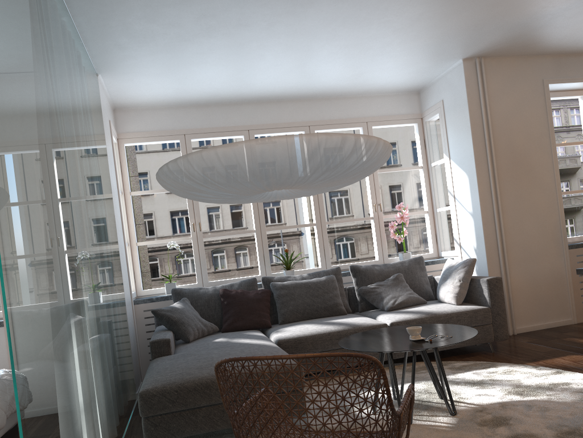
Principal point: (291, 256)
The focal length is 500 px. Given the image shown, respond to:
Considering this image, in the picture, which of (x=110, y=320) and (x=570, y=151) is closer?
(x=110, y=320)

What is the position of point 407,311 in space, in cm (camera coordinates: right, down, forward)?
(104, 48, 451)

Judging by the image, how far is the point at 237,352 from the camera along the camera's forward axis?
3.47m

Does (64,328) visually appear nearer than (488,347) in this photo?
Yes

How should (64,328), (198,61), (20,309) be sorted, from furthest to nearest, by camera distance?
(198,61)
(64,328)
(20,309)

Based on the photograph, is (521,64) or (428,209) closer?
(521,64)

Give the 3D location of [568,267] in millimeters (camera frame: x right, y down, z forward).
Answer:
(2862, 112, 5202)

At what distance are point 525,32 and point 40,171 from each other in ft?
14.2

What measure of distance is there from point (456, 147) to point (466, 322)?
200 centimetres

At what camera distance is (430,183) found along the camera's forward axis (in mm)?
5929

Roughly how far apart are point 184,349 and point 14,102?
95.9 inches

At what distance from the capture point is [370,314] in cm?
471

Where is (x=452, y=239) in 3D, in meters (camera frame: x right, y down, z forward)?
(15.39, -1.68, 48.00)

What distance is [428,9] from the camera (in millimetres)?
3835

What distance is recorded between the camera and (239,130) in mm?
5486

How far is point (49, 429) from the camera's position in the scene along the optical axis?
177cm

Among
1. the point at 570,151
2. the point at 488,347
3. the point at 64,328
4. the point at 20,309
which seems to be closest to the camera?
the point at 20,309

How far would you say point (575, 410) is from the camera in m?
2.81

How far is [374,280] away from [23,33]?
12.2 feet

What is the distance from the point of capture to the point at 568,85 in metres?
5.36

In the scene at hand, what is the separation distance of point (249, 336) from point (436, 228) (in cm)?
287

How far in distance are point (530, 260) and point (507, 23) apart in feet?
7.46

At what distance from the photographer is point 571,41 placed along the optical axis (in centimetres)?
489
